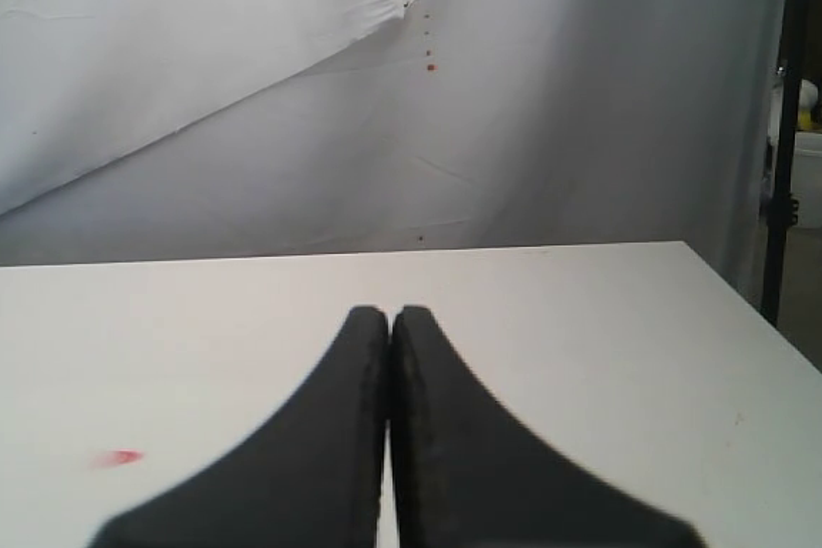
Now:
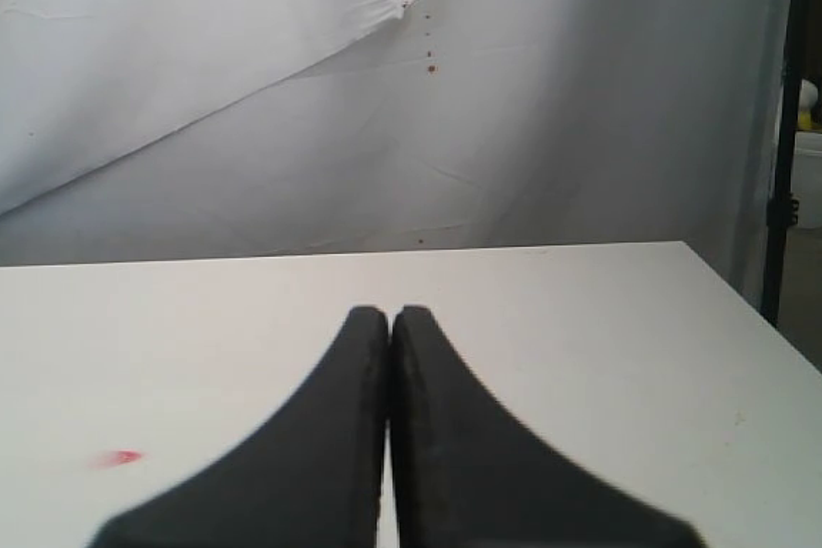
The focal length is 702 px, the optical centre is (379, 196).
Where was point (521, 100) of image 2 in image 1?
[521, 100]
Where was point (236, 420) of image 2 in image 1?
[236, 419]
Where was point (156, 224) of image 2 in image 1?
[157, 223]
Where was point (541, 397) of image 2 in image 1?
[540, 397]
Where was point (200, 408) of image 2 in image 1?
[200, 408]
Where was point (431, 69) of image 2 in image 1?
[431, 67]
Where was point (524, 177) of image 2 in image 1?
[524, 177]
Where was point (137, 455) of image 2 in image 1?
[137, 455]
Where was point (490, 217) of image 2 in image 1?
[490, 216]
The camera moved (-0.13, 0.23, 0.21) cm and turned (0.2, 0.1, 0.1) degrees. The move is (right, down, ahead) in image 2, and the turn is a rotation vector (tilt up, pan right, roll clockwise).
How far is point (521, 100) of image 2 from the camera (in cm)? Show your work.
Same point in image 1: (521, 100)
Lens distortion: small
Without the rotation = (521, 100) rotated by (-0.2, -0.1, -0.1) degrees = (519, 102)
Shift in x = 519 - 521 = -2 px, too small to triangulate
Depth ≈ 92.8 cm
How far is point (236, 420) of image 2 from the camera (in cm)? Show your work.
Same point in image 1: (236, 419)
Lens distortion: small
Without the rotation = (236, 419) rotated by (-0.2, -0.1, -0.1) degrees = (235, 422)
Shift in y = 422 - 420 = 2 px, too small to triangulate
Depth ≈ 47.4 cm
